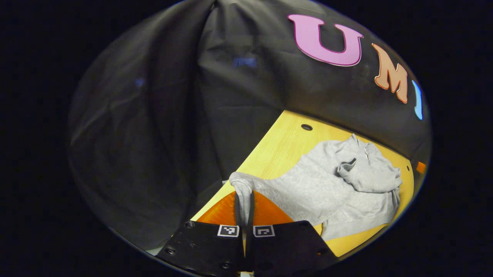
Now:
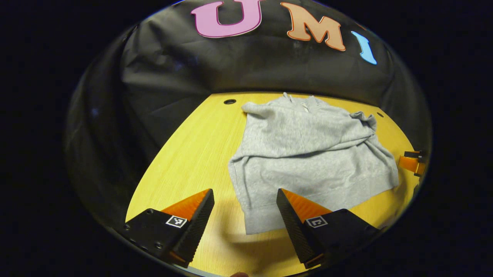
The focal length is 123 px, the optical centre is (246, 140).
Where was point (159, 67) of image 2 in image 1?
[244, 64]
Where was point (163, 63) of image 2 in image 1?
[250, 62]
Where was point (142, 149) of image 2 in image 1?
[192, 141]
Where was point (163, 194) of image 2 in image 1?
hidden
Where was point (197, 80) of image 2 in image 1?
[281, 93]
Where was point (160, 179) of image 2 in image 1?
hidden
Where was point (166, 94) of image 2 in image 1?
[244, 95]
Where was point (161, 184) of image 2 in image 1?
hidden
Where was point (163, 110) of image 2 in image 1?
[233, 110]
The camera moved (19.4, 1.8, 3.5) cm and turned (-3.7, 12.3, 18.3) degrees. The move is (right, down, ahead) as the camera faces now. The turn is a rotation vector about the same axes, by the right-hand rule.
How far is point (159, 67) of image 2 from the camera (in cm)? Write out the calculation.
In image 1: (244, 64)
Lens distortion: too large to triangulate
Depth by eye ≈ 37.6 cm
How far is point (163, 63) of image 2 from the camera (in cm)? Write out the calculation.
In image 1: (250, 62)
Lens distortion: too large to triangulate
Depth by eye ≈ 37.2 cm
